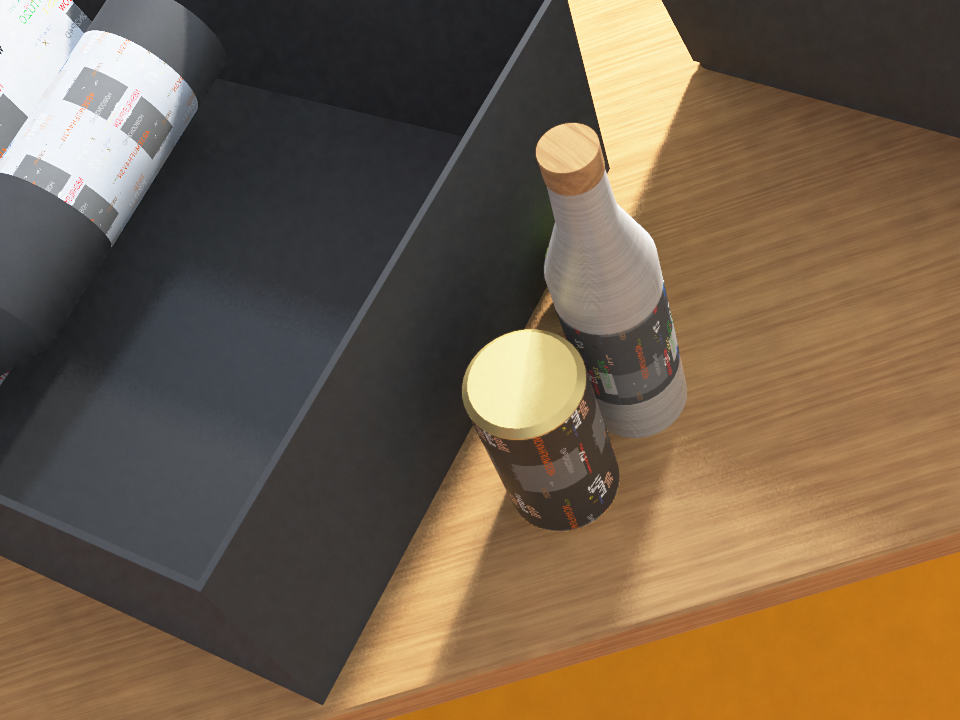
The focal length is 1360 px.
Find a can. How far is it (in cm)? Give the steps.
Pixel: (542, 429)
Opposite edges: (490, 458), (597, 404)
Apparent size = √((597 - 490)² + (458 - 404)²) = 120 px
Real size ≈ 6.4 cm
Distance from the camera = focal length · real size / apparent size = 1360 · 6.4 / 120 = 72.5 cm
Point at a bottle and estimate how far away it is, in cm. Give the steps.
Pixel: (609, 289)
Opposite edges: (552, 298), (658, 262)
Apparent size = √((658 - 552)² + (298 - 262)²) = 112 px
Real size ≈ 5.7 cm
Distance from the camera = focal length · real size / apparent size = 1360 · 5.7 / 112 = 69.2 cm
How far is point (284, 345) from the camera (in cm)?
90.2
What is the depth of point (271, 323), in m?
0.914
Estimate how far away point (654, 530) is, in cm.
77.2
